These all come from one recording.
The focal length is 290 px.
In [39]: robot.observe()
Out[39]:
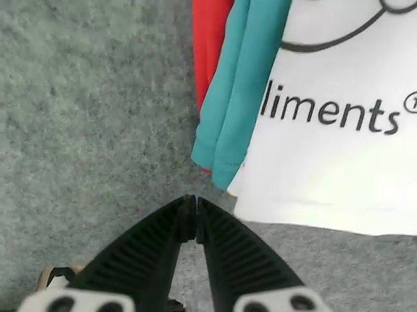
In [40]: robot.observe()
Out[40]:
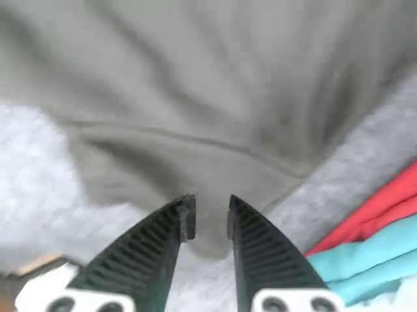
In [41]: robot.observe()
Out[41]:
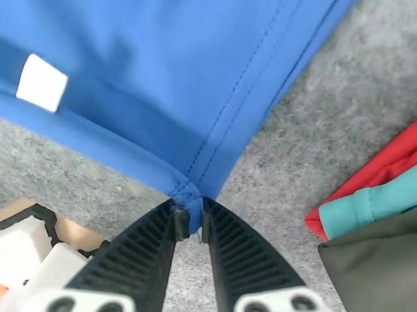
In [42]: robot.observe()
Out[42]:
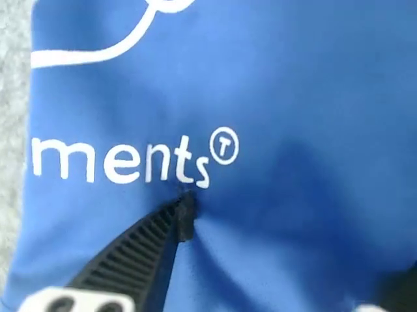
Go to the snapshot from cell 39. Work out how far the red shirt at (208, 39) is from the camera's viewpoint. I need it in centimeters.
17.1 centimetres.
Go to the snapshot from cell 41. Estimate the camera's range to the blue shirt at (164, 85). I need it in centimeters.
14.0 centimetres.
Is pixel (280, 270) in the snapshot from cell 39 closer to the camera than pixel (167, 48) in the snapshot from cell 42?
Yep.
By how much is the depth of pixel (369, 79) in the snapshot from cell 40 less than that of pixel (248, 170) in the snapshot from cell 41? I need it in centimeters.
2.5 centimetres.
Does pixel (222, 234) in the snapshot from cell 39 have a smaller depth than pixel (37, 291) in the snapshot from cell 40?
Yep.
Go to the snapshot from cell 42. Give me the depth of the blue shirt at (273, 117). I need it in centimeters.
11.6 centimetres.
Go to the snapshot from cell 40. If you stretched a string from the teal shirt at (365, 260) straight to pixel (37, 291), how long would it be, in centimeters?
23.5 centimetres.
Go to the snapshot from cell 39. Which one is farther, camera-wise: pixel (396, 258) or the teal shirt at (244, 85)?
Pixel (396, 258).
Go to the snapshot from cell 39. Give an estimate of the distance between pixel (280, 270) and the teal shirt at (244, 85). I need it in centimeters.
10.6 centimetres.
